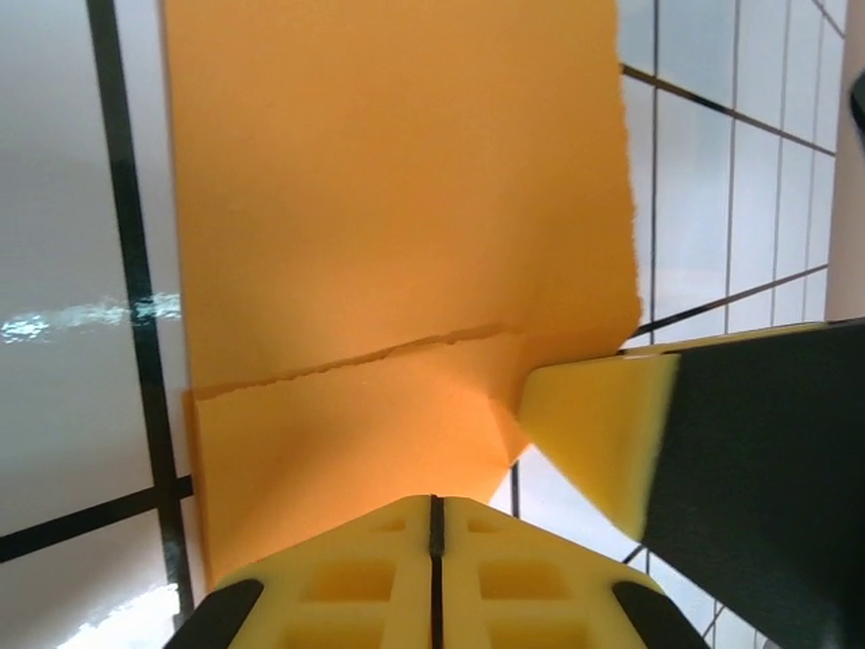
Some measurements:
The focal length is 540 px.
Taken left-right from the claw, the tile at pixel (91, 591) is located 0.057 metres to the left.
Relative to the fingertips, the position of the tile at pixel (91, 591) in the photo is lower.
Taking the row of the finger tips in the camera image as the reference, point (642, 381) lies above it.
